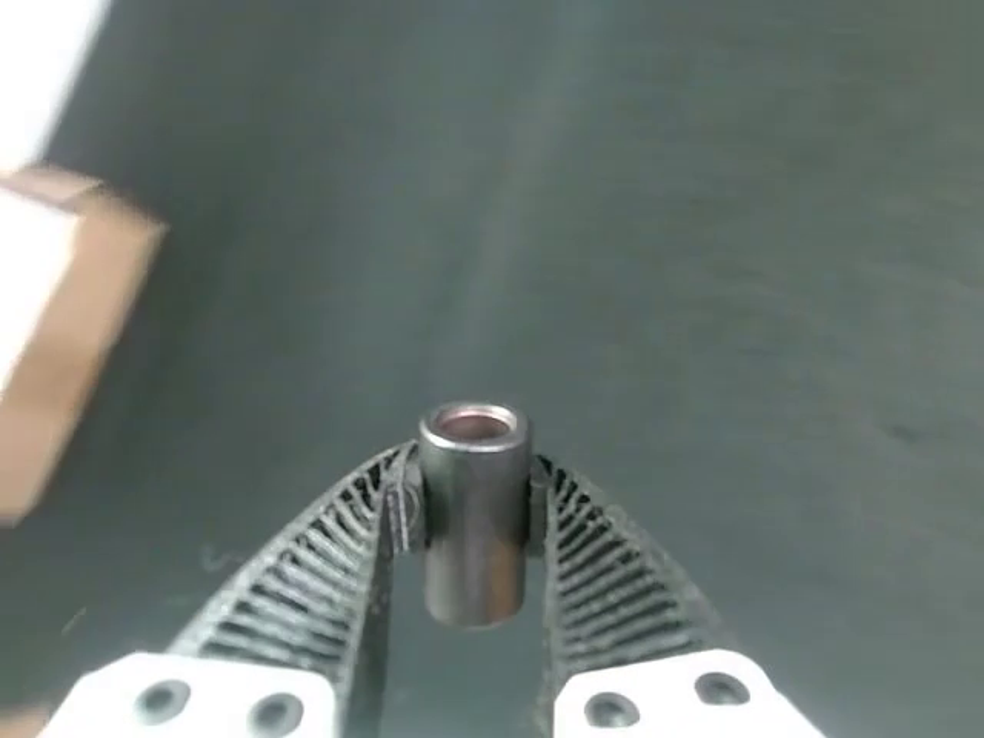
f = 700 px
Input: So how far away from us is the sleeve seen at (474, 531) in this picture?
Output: It's roughly 12.1 centimeters from the lens.
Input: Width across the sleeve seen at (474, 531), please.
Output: Close to 1.8 centimeters.
